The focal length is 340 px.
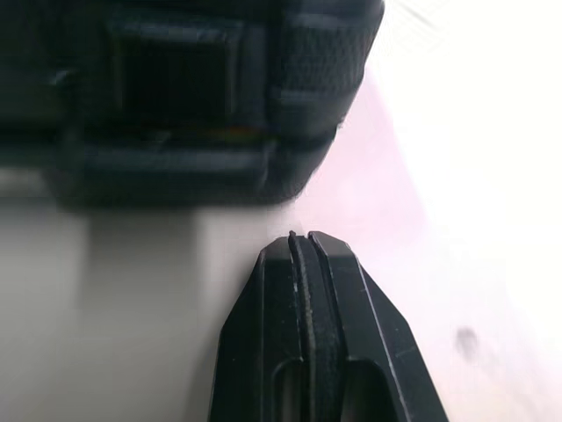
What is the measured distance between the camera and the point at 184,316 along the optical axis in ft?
0.260

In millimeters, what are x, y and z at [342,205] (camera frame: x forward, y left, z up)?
(105, -20, 2)

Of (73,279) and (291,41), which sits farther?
(73,279)

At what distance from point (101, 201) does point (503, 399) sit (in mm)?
112

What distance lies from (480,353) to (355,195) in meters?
0.055

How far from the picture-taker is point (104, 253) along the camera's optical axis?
3.31 inches

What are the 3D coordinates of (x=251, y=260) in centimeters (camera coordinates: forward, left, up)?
(9.1, 0.7, -1.3)

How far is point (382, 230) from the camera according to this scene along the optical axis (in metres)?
0.103

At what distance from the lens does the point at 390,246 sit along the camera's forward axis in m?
0.101

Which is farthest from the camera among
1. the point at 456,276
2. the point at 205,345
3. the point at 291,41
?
the point at 456,276

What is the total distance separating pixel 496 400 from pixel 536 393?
1.2 cm

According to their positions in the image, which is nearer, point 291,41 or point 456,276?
point 291,41

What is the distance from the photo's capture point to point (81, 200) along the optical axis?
0.084 meters

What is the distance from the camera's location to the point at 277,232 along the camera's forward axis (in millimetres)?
97

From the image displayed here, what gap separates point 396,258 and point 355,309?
0.042 m

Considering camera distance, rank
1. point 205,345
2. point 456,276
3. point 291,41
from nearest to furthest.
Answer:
point 291,41 < point 205,345 < point 456,276

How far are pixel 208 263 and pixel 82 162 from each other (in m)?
0.036

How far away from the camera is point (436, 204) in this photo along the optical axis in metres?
0.112

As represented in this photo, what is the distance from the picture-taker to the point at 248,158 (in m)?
0.077

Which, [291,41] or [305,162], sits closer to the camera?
[291,41]

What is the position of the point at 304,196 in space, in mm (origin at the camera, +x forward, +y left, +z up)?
(104, -8, 5)

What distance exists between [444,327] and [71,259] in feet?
0.316

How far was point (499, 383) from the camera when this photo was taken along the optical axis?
0.287 feet
